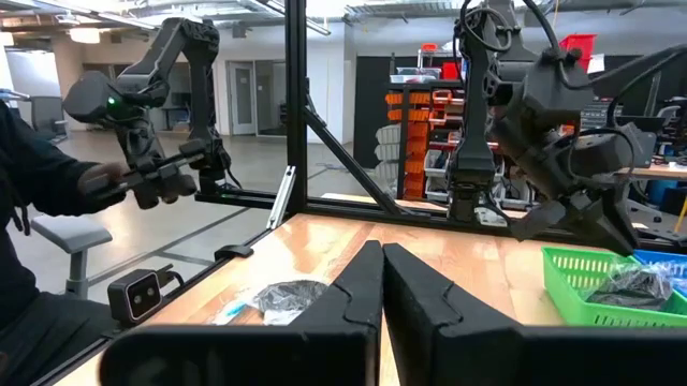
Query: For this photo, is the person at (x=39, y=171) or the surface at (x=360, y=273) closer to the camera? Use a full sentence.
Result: In this photo, of the person at (x=39, y=171) and the surface at (x=360, y=273), the one closer to the camera is the surface at (x=360, y=273).
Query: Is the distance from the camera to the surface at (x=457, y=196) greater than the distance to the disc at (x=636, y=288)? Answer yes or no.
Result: yes
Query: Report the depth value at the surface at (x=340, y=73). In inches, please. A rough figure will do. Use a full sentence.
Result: The surface at (x=340, y=73) appears at a camera distance of 184 in.
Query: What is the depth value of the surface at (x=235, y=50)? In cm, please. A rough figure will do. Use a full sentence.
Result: The camera sees the surface at (x=235, y=50) at a depth of 477 cm.
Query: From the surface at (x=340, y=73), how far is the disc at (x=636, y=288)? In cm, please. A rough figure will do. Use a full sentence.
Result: The distance from the surface at (x=340, y=73) to the disc at (x=636, y=288) is 464 cm.
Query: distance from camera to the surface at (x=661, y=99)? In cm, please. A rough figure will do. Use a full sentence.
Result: Looking through the camera, the surface at (x=661, y=99) is about 355 cm away.
